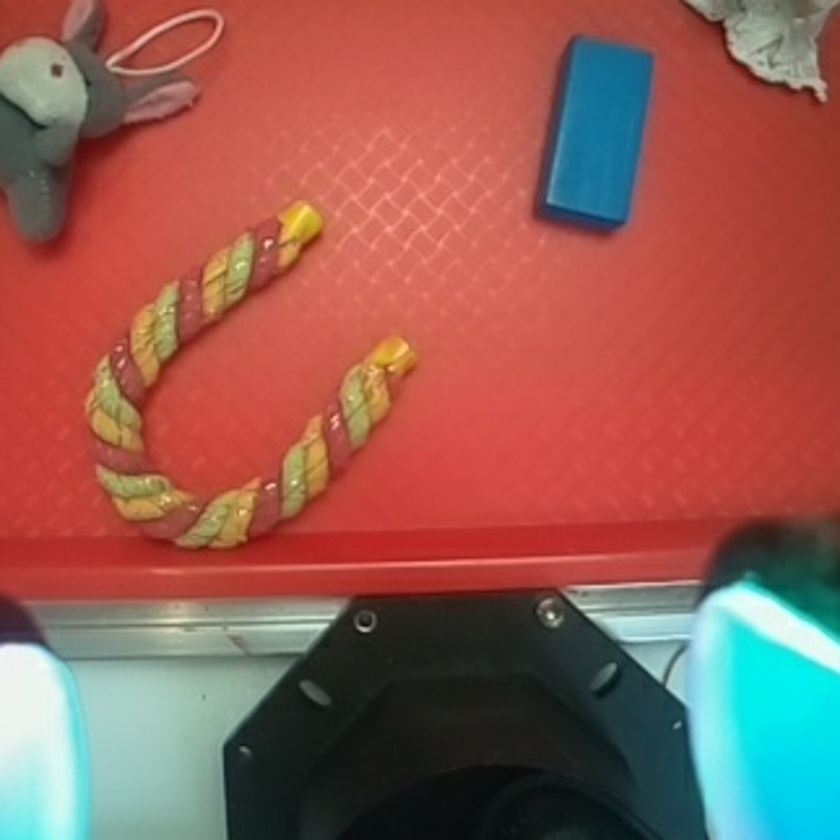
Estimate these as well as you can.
Is a small leftward camera yaw a good way to centre the grey plush toy? Answer: Yes
Suppose each object is pasted where the other one was. Is the grey plush toy now to the left or right of the blue block at [599, 131]? Answer: Right
If this photo were cut into a left photo and a right photo, which one, right or left, would the blue block at [599, 131] mostly be missing from? Answer: Left
